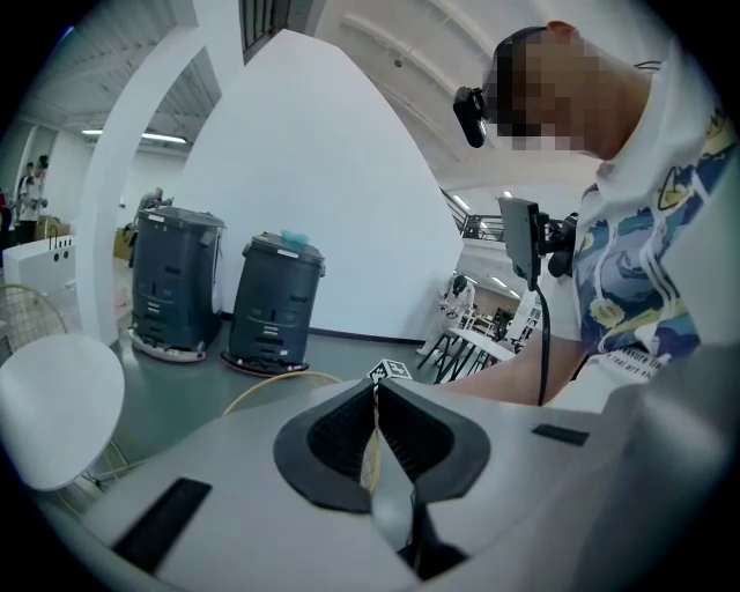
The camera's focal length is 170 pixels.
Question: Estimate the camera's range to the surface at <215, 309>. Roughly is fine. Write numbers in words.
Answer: One hundred twenty-six centimetres.

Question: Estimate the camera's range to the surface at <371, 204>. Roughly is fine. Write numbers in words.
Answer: One hundred ninety-three centimetres.

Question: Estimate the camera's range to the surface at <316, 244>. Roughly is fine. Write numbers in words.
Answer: One hundred eighty-three centimetres.

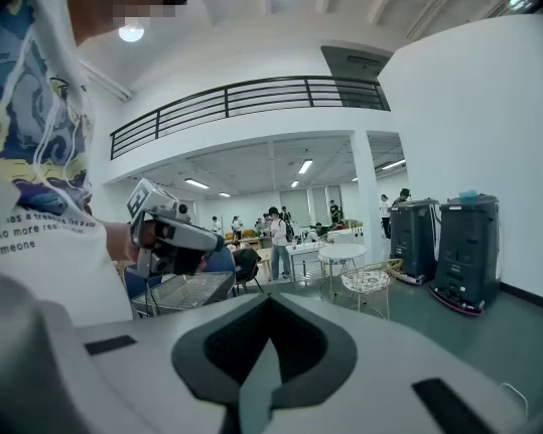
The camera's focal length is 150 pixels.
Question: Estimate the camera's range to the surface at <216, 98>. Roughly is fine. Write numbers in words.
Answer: Two hundred fifty-six centimetres.

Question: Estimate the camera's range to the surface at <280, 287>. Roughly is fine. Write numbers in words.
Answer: Two hundred twenty-seven centimetres.

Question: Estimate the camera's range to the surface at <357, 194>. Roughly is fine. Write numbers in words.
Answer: Five hundred sixty-eight centimetres.

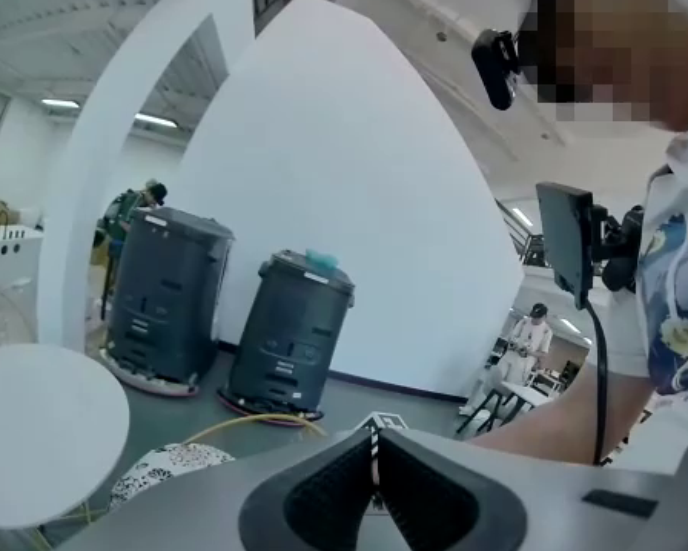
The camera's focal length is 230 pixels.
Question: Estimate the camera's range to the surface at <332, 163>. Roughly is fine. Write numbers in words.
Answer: One hundred ninety-seven centimetres.

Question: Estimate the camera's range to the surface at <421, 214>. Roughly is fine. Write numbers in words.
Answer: Two hundred eighteen centimetres.

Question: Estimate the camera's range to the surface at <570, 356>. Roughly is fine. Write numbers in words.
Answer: Four hundred sixty centimetres.

